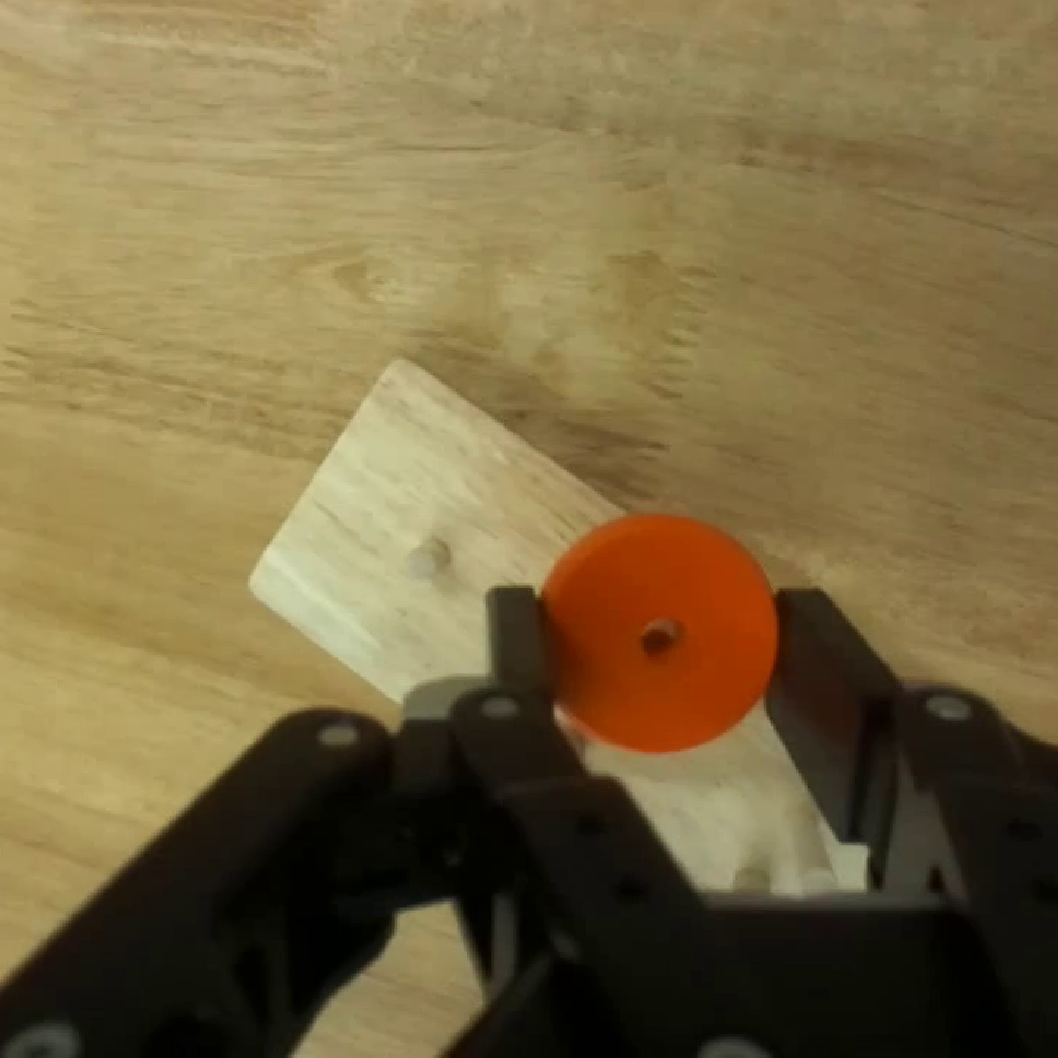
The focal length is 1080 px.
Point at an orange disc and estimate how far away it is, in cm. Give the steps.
Location: (660, 684)
Edge pixels: (647, 514), (679, 752)
Size in the image = √((679 - 647)² + (752 - 514)²) = 240 px
True size ≈ 3.7 cm
Depth = focal length · true size / size in the image = 1080 · 3.7 / 240 = 16.6 cm
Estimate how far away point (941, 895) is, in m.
0.096
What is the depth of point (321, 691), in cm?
21.7
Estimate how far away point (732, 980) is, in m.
0.076
